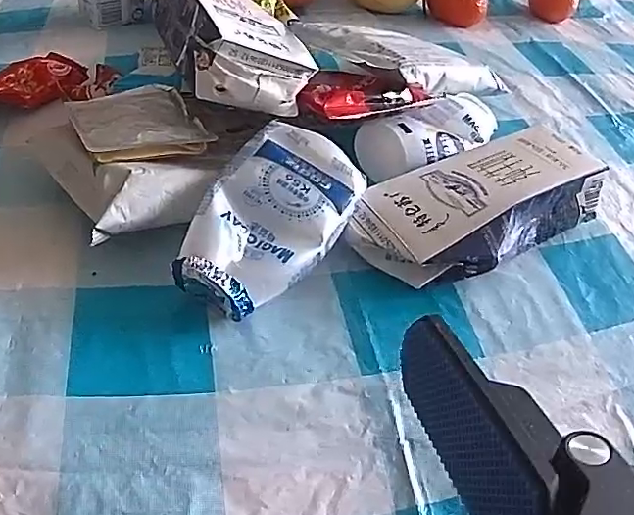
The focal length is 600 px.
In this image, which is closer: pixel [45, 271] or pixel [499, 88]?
pixel [45, 271]

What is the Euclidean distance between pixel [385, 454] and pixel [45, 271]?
~0.163 meters

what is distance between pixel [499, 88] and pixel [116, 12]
~0.295 meters

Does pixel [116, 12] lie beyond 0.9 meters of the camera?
nope

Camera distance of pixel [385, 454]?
~0.209 meters

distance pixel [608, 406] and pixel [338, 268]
~0.138 meters

